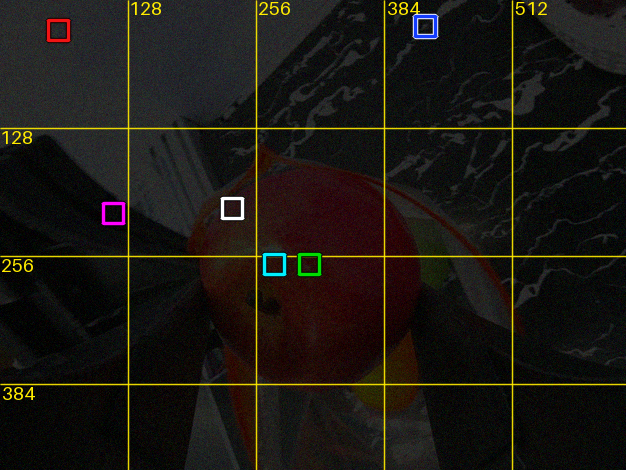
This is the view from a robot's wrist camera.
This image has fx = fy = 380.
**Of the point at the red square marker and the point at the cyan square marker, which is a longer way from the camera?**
the point at the red square marker

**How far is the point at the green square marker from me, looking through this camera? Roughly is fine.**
approximately 4 in

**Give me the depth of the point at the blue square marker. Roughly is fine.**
approximately 15 in

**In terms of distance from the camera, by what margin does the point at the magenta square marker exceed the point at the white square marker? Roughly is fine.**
approximately 2 in

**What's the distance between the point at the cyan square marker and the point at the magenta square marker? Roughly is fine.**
approximately 4 in

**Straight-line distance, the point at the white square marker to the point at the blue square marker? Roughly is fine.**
approximately 14 in

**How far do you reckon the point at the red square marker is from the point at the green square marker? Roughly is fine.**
approximately 18 in

